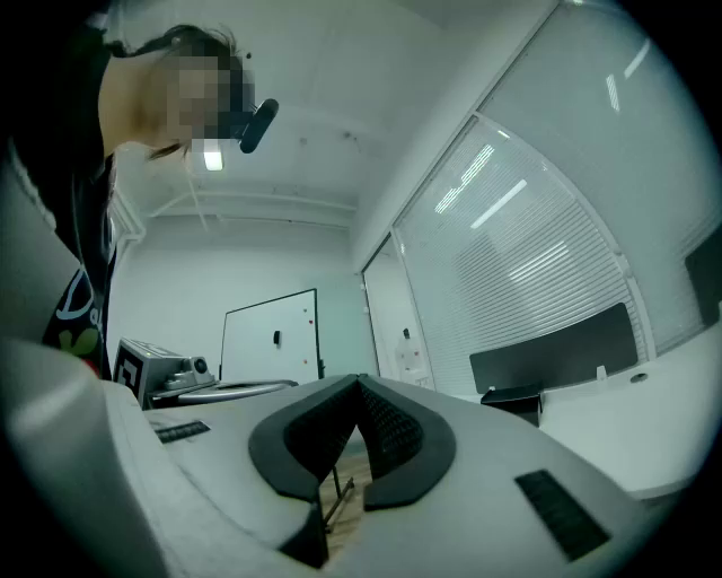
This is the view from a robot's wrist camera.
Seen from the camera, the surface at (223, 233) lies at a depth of 6.2 feet.
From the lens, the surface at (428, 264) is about 3.7 feet away.
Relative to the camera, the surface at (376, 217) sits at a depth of 5.7 feet.
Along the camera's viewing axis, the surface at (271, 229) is 7.0 feet out.
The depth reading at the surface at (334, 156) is 5.8 feet.
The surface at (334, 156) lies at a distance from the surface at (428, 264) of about 5.8 feet.
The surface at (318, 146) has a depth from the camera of 5.3 feet.
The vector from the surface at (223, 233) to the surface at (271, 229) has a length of 2.2 feet.
